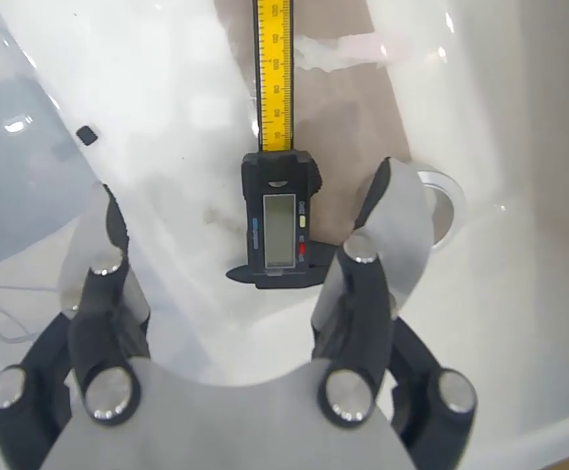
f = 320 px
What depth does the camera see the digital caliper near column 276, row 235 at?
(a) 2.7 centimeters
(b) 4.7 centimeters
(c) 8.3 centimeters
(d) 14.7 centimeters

d

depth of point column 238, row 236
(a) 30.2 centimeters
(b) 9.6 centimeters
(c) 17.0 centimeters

c

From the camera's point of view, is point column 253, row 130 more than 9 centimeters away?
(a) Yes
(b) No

a

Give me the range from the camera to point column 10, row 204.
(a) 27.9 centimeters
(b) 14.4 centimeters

b

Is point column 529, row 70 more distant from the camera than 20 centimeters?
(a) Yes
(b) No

b

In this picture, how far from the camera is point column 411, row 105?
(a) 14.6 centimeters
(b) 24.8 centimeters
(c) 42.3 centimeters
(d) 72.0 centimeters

a

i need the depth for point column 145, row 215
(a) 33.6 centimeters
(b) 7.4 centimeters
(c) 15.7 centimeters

c

